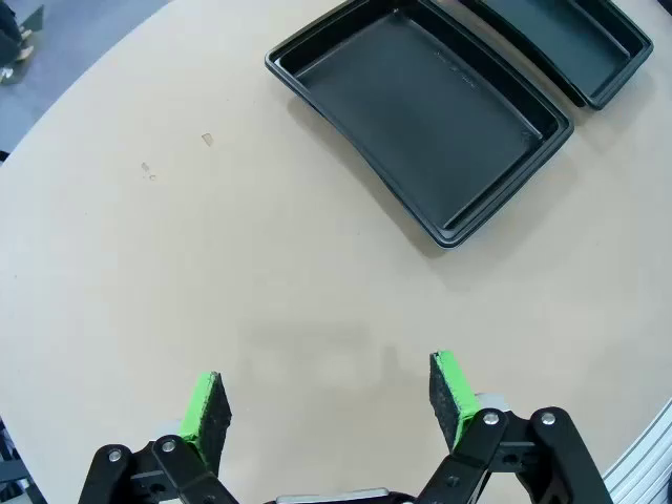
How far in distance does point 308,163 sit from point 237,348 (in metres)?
0.140

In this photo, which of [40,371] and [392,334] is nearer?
[392,334]

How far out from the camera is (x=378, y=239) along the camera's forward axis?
256 mm

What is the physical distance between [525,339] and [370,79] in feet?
0.736

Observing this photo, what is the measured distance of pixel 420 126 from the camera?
0.264 metres

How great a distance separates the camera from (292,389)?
246mm

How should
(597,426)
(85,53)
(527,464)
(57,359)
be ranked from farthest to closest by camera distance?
(85,53)
(57,359)
(597,426)
(527,464)

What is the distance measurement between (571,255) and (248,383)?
9.83 inches

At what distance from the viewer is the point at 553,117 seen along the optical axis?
0.231 meters

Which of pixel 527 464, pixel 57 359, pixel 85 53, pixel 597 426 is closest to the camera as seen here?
pixel 527 464

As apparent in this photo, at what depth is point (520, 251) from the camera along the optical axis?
0.806ft

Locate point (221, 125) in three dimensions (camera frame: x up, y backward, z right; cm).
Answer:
(10.4, -28.1, -9.1)

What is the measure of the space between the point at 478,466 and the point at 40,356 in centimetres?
36.5

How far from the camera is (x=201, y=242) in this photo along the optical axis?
26.8cm

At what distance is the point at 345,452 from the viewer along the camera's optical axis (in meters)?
0.236

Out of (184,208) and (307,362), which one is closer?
(307,362)

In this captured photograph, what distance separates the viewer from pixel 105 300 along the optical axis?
26.9 cm

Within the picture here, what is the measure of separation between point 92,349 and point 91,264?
7.1 centimetres

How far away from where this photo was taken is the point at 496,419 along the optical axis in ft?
0.307

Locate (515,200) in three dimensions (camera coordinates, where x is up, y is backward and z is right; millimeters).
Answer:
(41, -251, 130)

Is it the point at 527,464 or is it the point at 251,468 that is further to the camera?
the point at 251,468

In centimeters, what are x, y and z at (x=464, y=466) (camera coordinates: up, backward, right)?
(-5.0, -7.7, 3.1)

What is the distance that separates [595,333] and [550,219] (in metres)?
0.092
